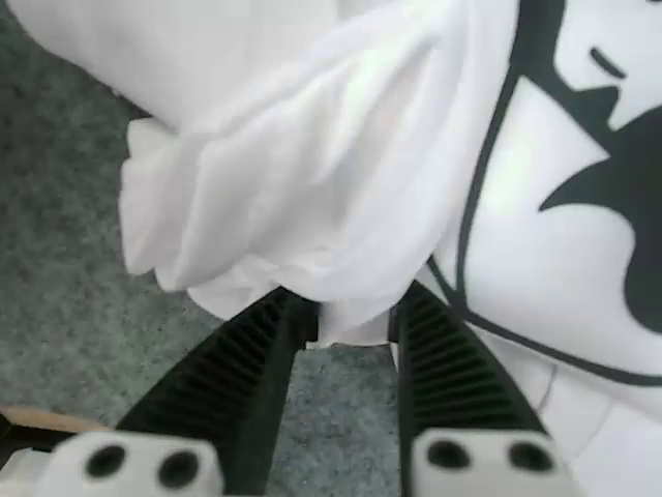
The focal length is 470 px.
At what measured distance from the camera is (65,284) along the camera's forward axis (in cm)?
15.4

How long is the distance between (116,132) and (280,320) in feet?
0.225

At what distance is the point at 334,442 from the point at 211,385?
0.104 m

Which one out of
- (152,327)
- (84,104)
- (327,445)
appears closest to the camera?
(84,104)

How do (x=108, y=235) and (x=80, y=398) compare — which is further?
(x=80, y=398)

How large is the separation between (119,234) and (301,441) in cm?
10.4

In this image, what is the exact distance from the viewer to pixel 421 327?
10.9 cm

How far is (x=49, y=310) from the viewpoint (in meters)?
0.160

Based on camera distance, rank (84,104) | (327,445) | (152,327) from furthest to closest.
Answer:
1. (327,445)
2. (152,327)
3. (84,104)

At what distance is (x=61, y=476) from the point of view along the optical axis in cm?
7.2

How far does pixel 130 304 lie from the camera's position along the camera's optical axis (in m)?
0.156

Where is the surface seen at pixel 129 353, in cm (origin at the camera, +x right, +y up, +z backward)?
(-6.9, -4.0, -16.7)

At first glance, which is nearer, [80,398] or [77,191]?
[77,191]

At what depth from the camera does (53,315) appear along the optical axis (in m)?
0.161

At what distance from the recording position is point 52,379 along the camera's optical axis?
176 mm

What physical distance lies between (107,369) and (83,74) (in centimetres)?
10.4

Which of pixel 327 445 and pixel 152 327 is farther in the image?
pixel 327 445

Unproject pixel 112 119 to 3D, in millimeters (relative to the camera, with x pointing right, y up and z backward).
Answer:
(-57, 33, -127)

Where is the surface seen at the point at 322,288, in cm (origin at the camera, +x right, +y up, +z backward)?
(-0.1, -1.3, -12.6)

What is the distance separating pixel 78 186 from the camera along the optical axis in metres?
0.137

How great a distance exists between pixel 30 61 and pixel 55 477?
0.102 meters

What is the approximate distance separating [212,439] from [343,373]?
0.087 metres

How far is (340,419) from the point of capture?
0.176 metres
